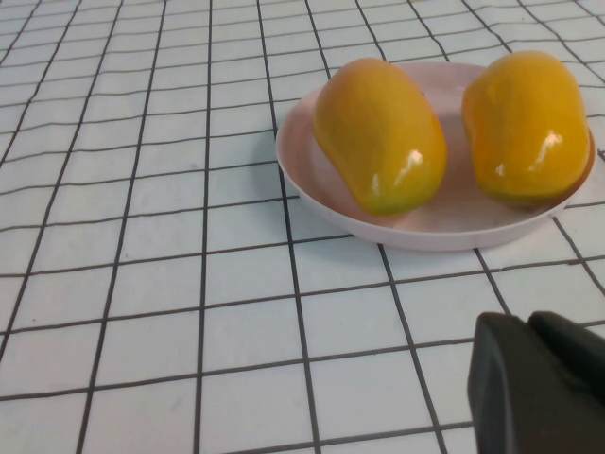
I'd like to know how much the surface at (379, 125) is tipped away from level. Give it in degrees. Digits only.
22
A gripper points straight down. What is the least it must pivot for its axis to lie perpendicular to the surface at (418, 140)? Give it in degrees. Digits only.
24
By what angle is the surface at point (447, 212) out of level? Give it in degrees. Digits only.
1
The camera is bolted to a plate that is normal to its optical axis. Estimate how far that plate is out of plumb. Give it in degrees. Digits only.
41
